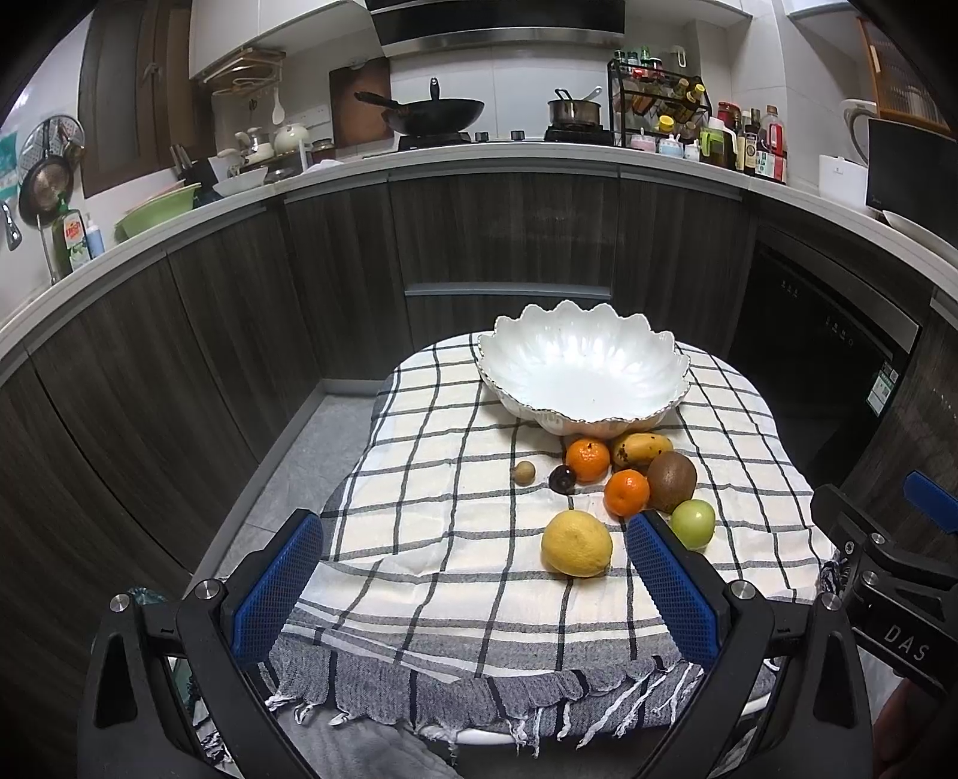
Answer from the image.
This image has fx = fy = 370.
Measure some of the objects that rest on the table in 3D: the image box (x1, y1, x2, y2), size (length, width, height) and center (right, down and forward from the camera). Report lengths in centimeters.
1. yellow lemon: [541, 510, 613, 578]; [5.7, 4.5, 5.2]; [8.2, 13.7, 28.2] cm
2. dark purple fruit: [548, 464, 576, 496]; [2.4, 2.0, 2.0]; [8.7, 9.5, 36.8] cm

